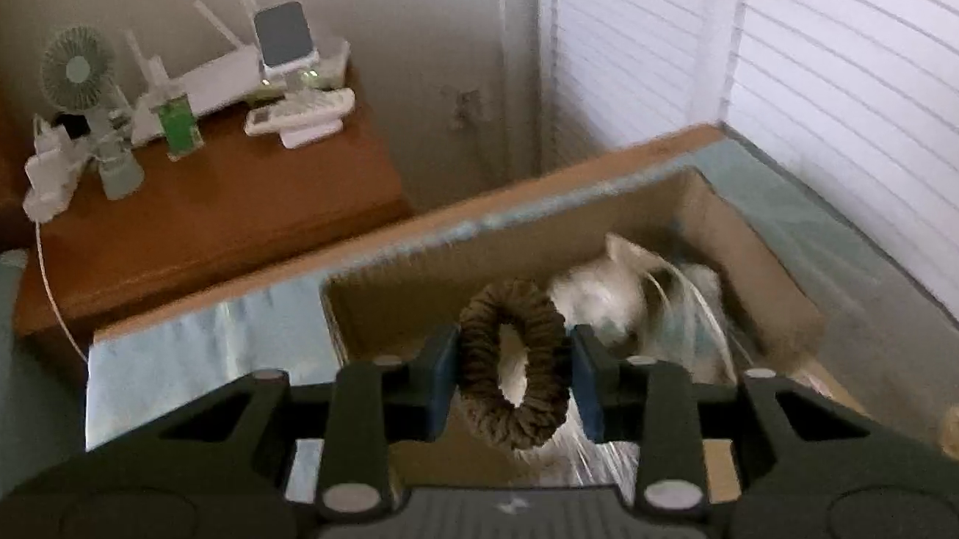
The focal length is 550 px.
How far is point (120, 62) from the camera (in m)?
0.643
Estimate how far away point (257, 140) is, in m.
0.601
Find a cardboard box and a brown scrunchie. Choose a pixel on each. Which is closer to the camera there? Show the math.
Cardboard box: at (381, 308), depth ≈ 28.6 cm
Brown scrunchie: at (504, 424), depth ≈ 13.0 cm
Depths: 13.0 < 28.6
Answer: brown scrunchie
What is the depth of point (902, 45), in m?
0.301
